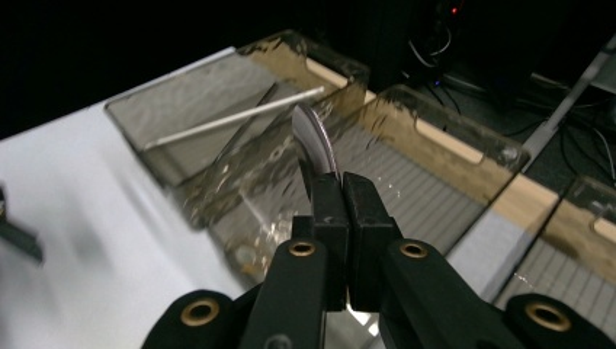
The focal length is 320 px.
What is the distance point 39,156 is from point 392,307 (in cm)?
47.5

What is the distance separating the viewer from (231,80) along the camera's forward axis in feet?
1.40

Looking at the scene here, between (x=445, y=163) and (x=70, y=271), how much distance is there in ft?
1.30

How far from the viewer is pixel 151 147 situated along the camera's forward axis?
392 millimetres

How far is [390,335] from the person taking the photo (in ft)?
0.23

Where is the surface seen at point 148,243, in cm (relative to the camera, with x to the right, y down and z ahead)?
(-15.7, 6.8, 31.0)

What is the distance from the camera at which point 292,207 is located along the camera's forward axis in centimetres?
33.7

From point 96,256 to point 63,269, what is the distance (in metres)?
0.03

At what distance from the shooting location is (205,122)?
42.5 cm

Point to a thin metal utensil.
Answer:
(315, 141)

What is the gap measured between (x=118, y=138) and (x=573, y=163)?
159.9cm

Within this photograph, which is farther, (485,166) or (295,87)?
(295,87)

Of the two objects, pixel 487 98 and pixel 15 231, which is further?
pixel 487 98

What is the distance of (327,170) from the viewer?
117mm

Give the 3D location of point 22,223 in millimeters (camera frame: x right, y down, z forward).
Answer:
(-295, 51, 325)

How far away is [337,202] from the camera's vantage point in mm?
87

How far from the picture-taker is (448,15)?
1.50m

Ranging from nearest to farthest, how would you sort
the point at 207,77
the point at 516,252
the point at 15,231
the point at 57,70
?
the point at 15,231
the point at 516,252
the point at 207,77
the point at 57,70
